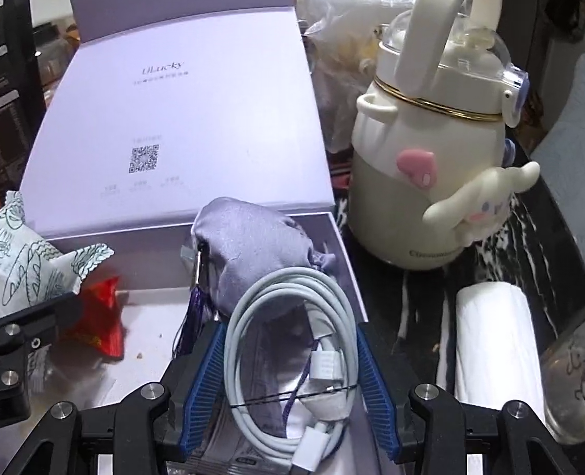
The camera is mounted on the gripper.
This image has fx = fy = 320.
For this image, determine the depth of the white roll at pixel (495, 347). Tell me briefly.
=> About 14.2 cm from the camera.
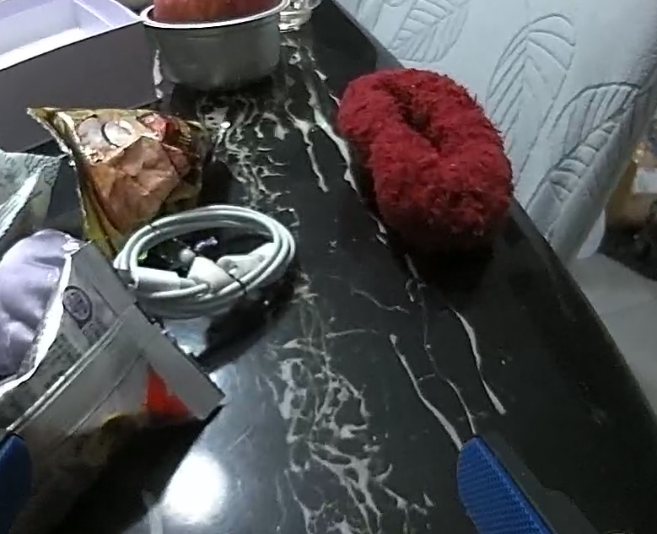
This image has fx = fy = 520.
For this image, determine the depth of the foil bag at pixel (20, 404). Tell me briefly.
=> About 11.0 cm from the camera.
